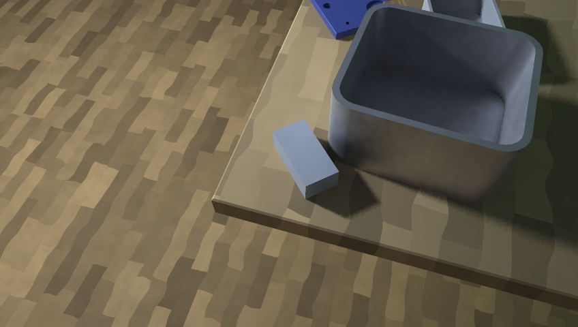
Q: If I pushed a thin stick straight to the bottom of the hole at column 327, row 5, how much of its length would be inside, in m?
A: 0.005
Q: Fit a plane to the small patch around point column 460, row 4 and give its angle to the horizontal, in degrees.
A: 90
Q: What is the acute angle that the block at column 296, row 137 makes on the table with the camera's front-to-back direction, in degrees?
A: 24
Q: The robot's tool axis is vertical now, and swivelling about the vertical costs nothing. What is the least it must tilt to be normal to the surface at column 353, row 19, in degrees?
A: 0
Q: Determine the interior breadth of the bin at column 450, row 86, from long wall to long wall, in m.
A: 0.142
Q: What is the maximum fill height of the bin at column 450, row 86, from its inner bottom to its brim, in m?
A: 0.081
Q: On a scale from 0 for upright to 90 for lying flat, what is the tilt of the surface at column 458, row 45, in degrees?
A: 0
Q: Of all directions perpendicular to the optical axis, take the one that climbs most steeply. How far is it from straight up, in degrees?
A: 56
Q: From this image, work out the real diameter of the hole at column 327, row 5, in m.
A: 0.011
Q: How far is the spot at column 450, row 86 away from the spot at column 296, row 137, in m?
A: 0.198
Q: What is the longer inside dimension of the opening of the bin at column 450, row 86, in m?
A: 0.162
